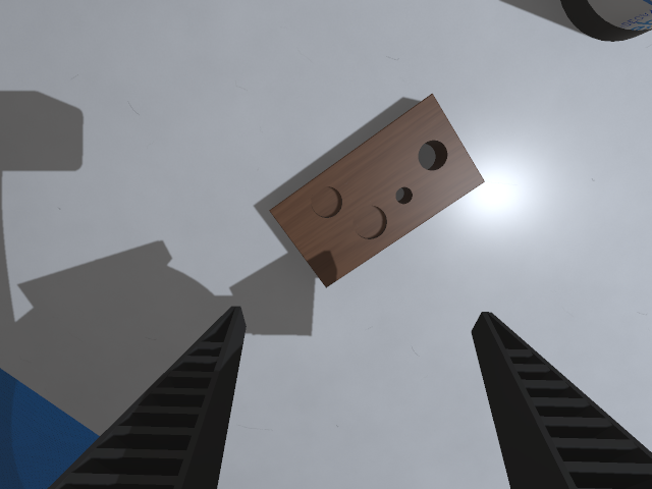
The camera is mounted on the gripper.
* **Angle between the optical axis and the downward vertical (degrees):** 12
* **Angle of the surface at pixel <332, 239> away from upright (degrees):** 90
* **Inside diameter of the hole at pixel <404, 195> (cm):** 0.9
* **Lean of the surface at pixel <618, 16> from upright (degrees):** 0
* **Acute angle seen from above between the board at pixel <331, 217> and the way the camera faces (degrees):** 57
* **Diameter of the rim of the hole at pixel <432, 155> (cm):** 1.5
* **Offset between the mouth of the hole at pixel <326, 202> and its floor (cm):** 0.4
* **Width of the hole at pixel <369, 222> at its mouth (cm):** 1.9
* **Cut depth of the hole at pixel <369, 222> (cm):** 0.3
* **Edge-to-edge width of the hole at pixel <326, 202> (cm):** 1.7
